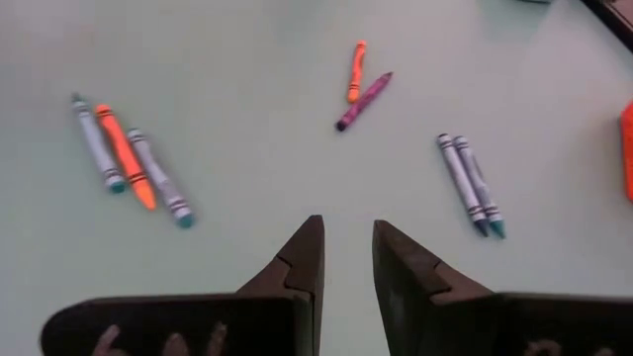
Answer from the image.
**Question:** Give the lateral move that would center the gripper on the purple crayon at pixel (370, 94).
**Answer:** Approximately 3.2 cm to the right.

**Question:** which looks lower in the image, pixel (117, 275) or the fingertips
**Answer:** In the image, pixel (117, 275) appears lower than the fingertips.

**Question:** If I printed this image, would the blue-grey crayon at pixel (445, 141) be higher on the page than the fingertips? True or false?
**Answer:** True.

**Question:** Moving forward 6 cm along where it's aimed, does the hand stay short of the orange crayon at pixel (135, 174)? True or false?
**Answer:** true

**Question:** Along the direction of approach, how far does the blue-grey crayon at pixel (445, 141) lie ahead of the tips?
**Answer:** Roughly 16.2 cm.

